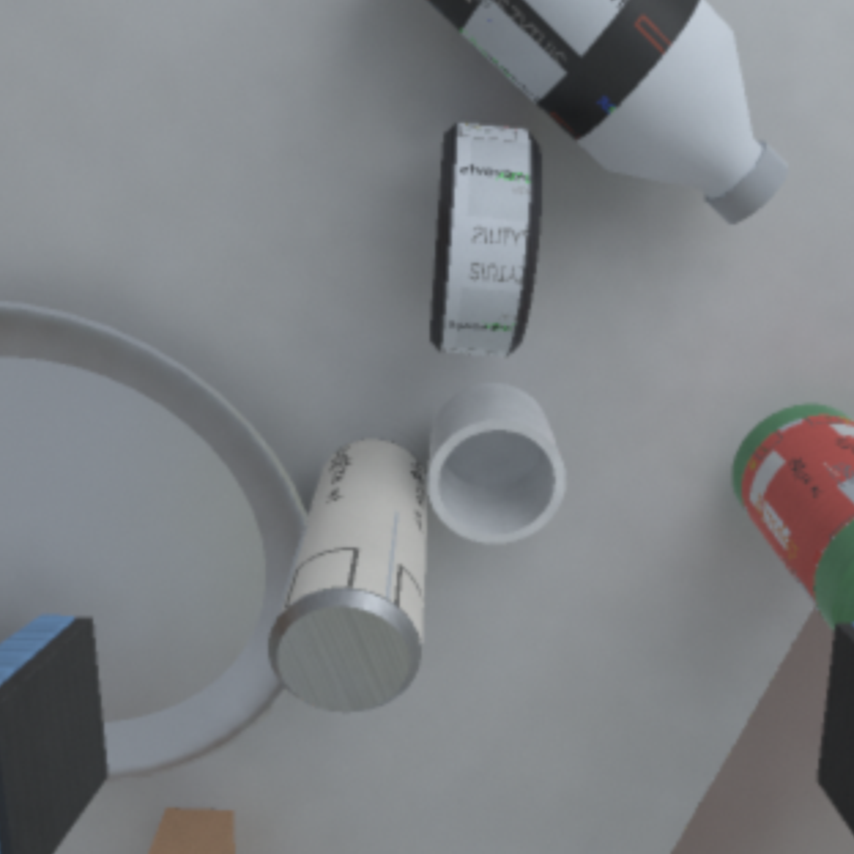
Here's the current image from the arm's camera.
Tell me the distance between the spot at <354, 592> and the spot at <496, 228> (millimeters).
131
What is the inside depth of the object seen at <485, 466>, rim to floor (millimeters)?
44
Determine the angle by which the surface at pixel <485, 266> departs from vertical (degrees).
89
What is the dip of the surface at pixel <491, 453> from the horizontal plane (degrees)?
0
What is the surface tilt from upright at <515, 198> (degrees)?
59
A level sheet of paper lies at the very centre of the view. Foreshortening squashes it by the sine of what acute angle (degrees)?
67
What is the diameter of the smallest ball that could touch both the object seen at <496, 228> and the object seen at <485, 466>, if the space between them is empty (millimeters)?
28
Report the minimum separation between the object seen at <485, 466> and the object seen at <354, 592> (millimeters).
6
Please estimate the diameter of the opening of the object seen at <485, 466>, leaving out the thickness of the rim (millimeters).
51
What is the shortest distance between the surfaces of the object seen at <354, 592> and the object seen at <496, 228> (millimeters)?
63
